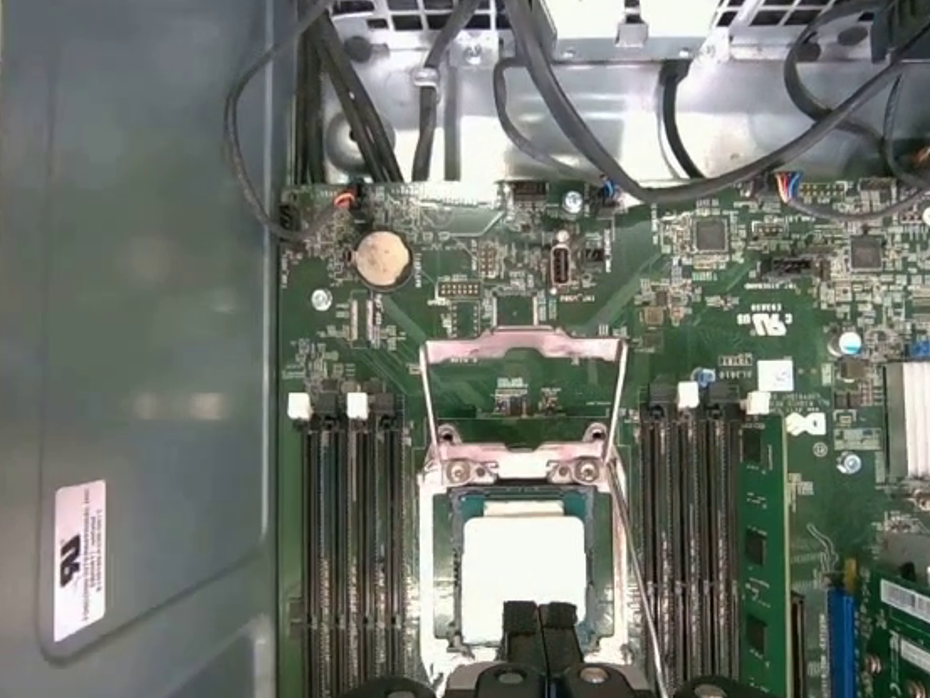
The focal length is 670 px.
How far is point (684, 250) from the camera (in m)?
0.249
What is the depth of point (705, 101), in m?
0.266
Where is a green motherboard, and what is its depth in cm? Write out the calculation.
Pixel: (727, 341)
Edge pixels: (656, 679), (663, 207)
Apparent size = sqrt((663 - 656)^2 + (679 - 207)^2) = 472 px
Real size: about 17.3 cm
Distance from the camera = focal length * real size / apparent size = 670 * 17.3 / 472 = 24.6 cm
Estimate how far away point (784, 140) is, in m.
0.264
